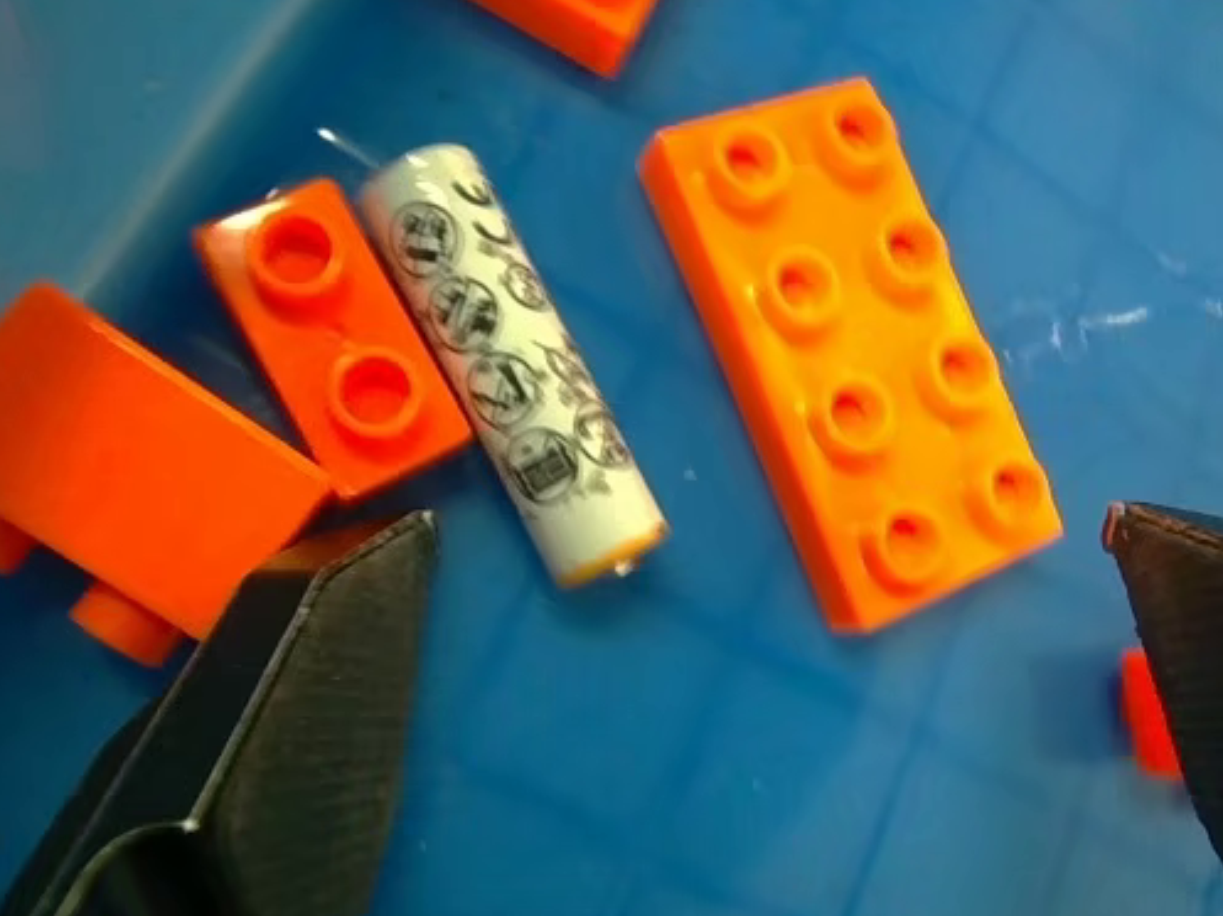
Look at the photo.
how big is the small two-stud orange brick at (328,336) lengthwise 1.2 inches
I'm curious how wide the small two-stud orange brick at (328,336) is. 0.6 inches
How far off is the small two-stud orange brick at (328,336) from whoever took this picture? 3.8 inches
